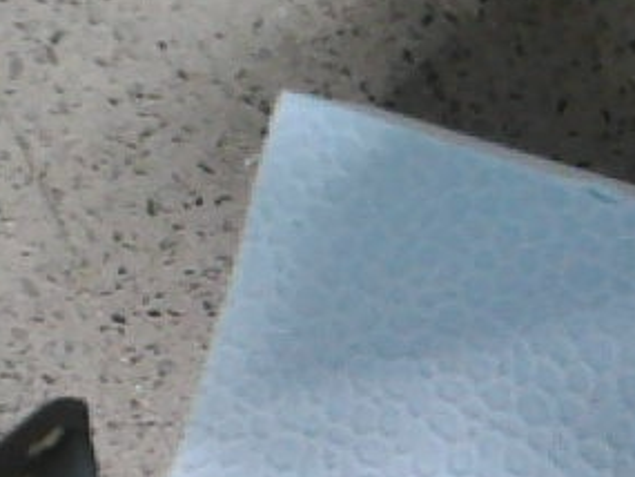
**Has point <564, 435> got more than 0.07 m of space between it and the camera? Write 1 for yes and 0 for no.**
1

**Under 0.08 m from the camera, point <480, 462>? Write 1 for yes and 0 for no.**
0

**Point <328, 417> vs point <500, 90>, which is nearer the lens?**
point <328, 417>

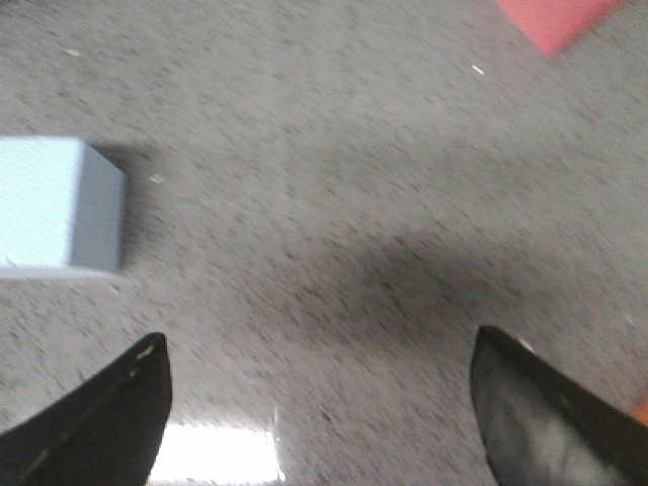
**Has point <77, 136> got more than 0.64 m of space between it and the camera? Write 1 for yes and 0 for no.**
0

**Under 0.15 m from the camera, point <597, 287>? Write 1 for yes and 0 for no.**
0

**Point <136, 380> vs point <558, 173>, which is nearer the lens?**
point <136, 380>

